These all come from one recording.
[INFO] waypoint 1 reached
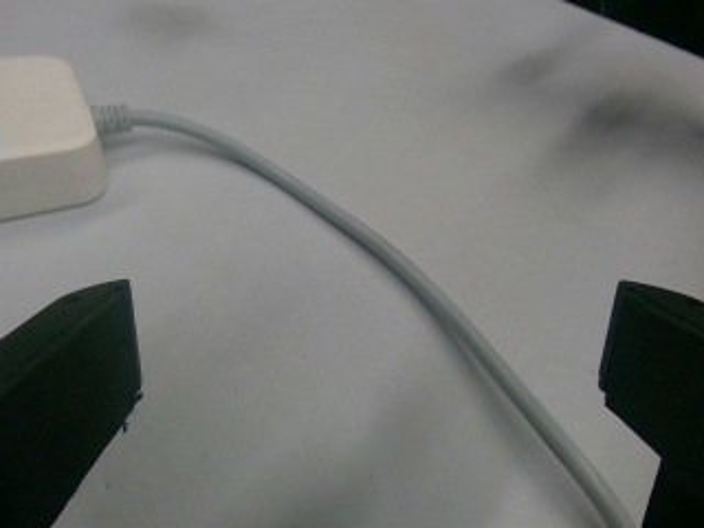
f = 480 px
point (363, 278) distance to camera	19.8 cm
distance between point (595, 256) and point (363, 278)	12.6 cm
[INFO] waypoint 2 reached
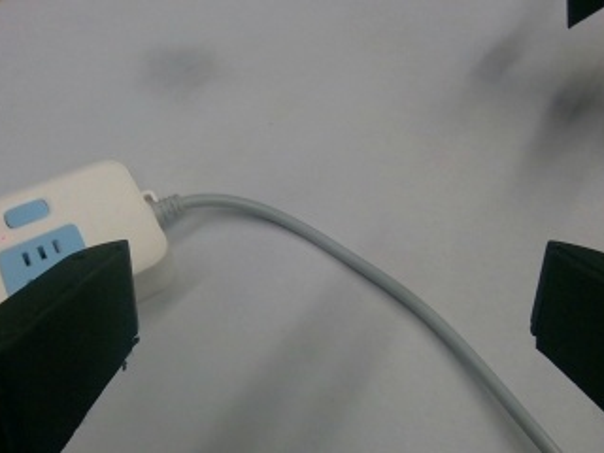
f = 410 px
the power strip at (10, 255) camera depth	17.7 cm
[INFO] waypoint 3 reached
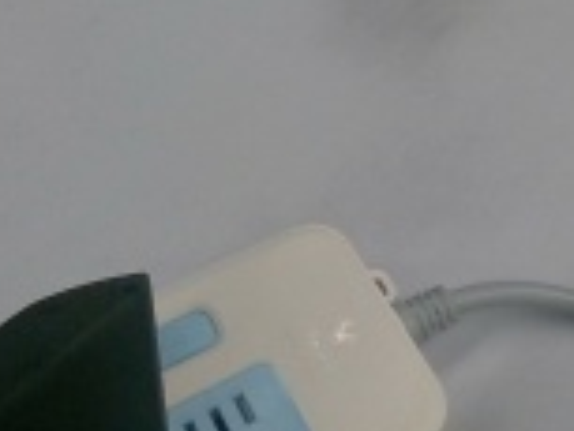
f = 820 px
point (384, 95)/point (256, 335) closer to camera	Point (256, 335)
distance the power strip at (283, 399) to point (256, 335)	1.9 cm
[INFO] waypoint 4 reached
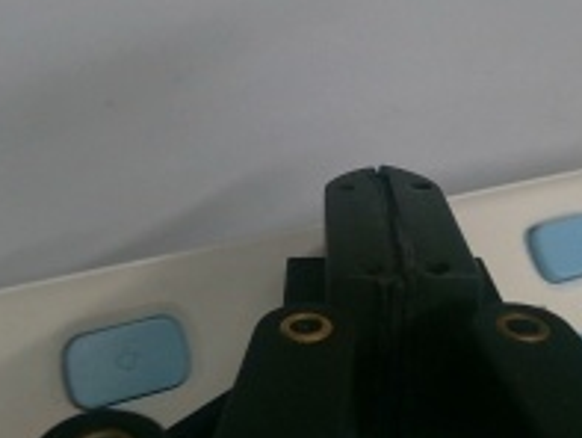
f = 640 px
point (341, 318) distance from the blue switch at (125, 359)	4.1 cm
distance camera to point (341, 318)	7.4 cm
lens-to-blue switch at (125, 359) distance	9.9 cm
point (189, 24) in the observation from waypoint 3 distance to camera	31.2 cm
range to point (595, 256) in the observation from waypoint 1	24.5 cm
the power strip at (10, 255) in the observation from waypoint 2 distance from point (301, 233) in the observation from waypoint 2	14.0 cm
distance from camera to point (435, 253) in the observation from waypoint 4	8.2 cm
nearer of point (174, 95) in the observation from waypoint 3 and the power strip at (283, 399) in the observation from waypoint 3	The power strip at (283, 399) in the observation from waypoint 3
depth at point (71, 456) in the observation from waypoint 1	6.6 cm
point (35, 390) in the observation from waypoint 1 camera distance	5.9 cm
